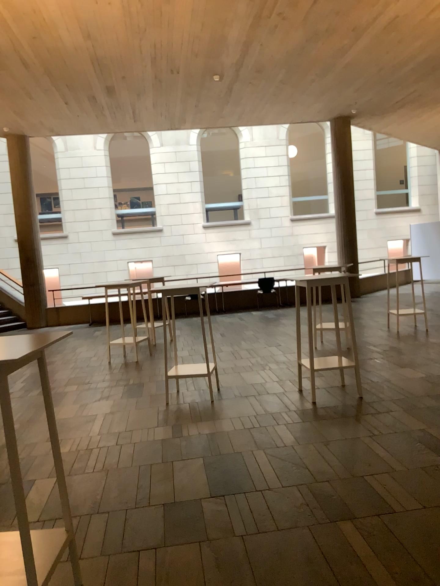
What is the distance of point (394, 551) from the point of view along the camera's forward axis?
2318 millimetres

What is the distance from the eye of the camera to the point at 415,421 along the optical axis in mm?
3883

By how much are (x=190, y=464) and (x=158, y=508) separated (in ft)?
1.93

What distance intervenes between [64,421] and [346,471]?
2684mm

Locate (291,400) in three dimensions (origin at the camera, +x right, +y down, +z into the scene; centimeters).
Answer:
(67, 104, 467)

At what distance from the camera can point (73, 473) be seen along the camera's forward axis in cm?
346

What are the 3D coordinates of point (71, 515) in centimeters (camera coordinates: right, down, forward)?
(-87, 130, 286)

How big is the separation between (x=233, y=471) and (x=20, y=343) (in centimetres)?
190

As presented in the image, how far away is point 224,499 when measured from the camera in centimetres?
293

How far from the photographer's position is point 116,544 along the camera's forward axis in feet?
8.36

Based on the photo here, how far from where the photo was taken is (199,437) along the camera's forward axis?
13.0 ft

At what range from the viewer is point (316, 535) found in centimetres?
249

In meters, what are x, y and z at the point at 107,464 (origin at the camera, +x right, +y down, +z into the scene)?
(-0.82, 1.26, 3.57)

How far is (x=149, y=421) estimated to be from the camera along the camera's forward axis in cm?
445

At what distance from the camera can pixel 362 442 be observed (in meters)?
3.59
